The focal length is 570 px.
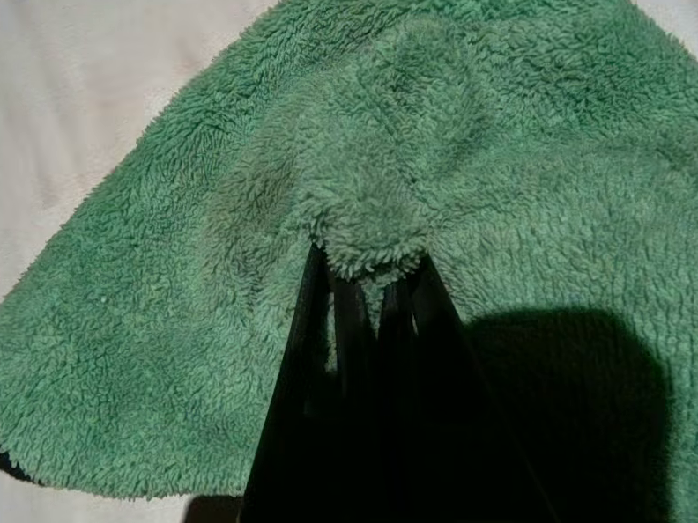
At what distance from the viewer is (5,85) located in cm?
14.2

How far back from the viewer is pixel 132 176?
0.133 m

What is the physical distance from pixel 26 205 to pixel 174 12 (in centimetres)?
6.0

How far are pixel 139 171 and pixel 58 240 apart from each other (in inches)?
1.03

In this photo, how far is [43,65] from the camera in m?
0.141

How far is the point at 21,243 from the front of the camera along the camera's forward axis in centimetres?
13.4

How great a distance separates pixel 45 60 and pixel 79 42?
10mm

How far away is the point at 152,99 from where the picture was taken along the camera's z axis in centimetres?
13.6

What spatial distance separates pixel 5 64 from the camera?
0.468 ft

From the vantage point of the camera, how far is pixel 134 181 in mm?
132

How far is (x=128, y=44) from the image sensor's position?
0.140 m

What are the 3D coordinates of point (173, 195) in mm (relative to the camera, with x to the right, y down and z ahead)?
(-41, -15, 132)

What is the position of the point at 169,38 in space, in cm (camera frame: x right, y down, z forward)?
(-4.4, -5.5, 13.9)

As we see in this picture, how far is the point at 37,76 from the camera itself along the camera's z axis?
0.141m

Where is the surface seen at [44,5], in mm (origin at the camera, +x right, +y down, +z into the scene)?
(-79, -67, 145)
